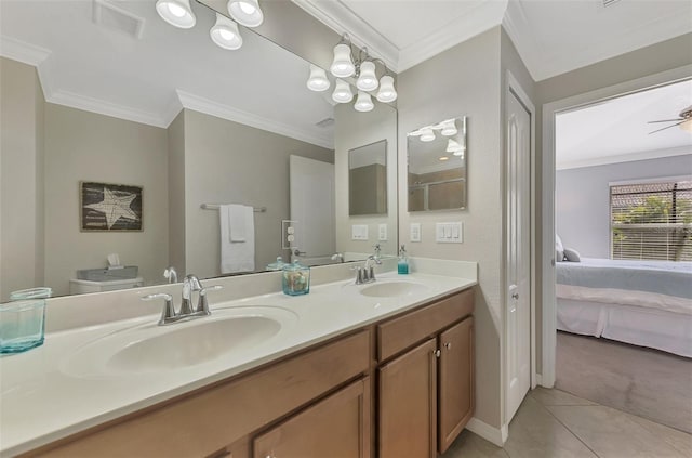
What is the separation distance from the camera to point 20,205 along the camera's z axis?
81 cm

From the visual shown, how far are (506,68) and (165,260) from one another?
1.93 m

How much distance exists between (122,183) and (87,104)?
26 cm

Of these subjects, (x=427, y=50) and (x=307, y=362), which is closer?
(x=307, y=362)

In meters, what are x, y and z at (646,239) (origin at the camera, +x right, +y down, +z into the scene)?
(5.11, 0.18, 4.86)

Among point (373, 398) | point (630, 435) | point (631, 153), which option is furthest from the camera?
point (631, 153)

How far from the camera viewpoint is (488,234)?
5.12 ft

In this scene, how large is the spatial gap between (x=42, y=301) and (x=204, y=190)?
594 mm

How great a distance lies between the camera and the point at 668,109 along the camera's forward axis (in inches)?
119

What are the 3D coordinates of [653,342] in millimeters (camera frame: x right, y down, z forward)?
(2880, 1063, 2672)

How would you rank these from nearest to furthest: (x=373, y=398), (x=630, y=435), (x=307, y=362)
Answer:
1. (x=307, y=362)
2. (x=373, y=398)
3. (x=630, y=435)

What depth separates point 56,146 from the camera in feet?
2.84

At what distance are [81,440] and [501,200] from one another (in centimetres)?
172

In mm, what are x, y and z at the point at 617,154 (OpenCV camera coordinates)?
(4626, -1269, 4855)

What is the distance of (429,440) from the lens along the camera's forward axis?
1.26 meters

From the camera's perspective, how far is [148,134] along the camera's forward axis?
1032 mm

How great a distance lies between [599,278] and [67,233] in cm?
418

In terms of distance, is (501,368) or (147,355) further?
(501,368)

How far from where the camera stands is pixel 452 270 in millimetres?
1700

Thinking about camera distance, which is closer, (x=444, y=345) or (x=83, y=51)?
(x=83, y=51)

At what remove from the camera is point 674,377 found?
220 centimetres

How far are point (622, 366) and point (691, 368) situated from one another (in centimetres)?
52

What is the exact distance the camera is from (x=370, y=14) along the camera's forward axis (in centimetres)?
159
